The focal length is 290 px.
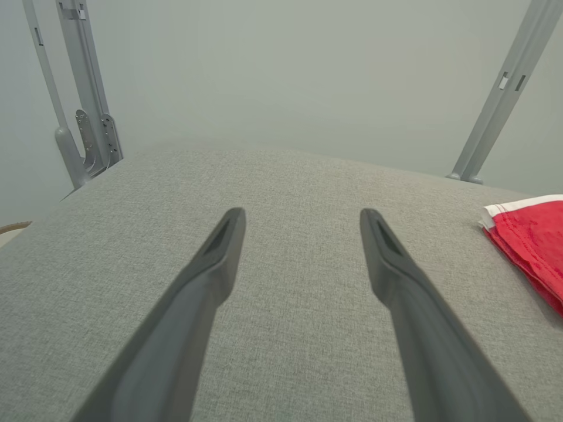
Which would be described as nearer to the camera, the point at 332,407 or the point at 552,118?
the point at 332,407

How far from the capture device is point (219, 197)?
324 mm

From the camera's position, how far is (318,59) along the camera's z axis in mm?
631

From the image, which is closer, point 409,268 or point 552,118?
point 409,268

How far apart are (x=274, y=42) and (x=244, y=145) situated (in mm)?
324

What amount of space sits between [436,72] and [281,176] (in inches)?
19.19

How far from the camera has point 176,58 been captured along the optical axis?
0.68 m

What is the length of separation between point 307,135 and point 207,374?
64.6 centimetres

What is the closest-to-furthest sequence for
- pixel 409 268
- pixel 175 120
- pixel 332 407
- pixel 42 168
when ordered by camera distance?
pixel 409 268
pixel 332 407
pixel 42 168
pixel 175 120

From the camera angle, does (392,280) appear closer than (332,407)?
Yes

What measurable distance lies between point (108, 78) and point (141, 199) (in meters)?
0.62

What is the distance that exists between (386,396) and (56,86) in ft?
2.78

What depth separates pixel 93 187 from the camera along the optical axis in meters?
0.35

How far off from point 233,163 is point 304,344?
10.43 inches

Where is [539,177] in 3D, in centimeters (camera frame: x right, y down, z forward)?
(67.3, -8.7, 69.4)

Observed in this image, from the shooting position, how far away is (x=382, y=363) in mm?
193

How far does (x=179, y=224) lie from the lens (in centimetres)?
28.6

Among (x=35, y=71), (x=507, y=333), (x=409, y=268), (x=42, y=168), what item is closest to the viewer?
(x=409, y=268)

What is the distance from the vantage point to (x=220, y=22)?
621 millimetres

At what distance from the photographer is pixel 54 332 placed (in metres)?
0.20

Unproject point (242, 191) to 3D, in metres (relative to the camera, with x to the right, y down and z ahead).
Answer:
(-0.045, -0.023, 0.336)

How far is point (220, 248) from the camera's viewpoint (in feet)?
0.28

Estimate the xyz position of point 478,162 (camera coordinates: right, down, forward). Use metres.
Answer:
(0.508, -0.125, 0.702)
